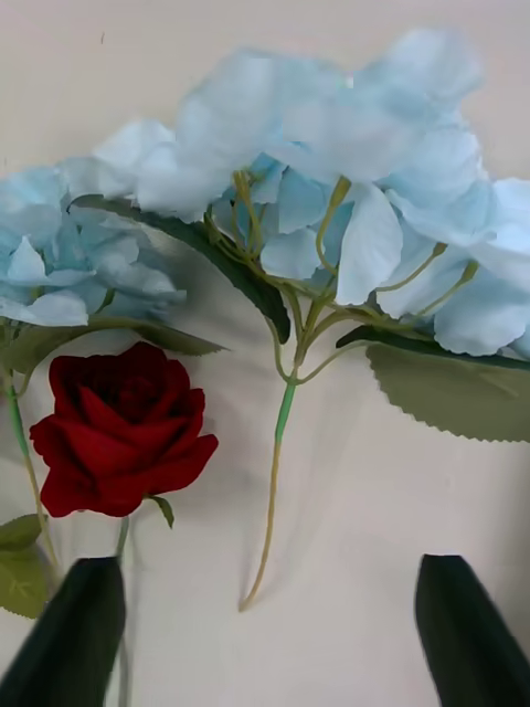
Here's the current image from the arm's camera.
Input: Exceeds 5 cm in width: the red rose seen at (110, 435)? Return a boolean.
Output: true
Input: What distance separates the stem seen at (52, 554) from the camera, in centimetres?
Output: 31.6 cm
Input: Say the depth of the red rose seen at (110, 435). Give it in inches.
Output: 7.7 in
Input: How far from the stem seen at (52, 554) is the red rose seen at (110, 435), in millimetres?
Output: 184 mm
